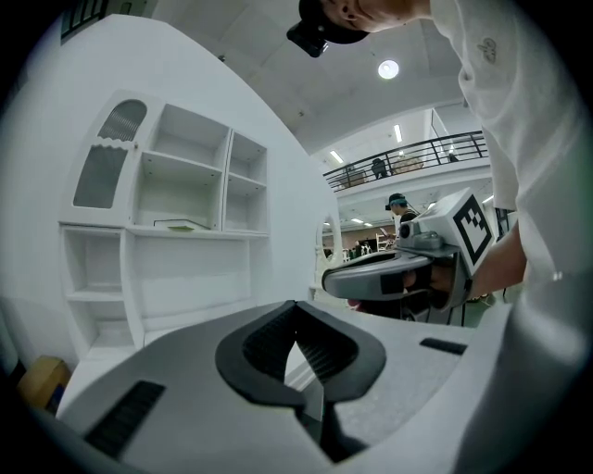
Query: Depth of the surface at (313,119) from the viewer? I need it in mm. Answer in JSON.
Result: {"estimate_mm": 3715}
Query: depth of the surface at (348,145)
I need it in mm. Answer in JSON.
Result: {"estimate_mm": 4066}
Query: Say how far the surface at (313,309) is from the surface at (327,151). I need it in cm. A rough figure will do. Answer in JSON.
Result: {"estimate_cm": 527}
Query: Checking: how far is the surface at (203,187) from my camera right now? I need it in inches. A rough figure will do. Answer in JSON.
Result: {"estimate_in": 29}
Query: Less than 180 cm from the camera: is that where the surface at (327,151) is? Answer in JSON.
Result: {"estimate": false}
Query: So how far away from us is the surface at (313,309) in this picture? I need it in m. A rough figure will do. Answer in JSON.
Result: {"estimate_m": 0.09}
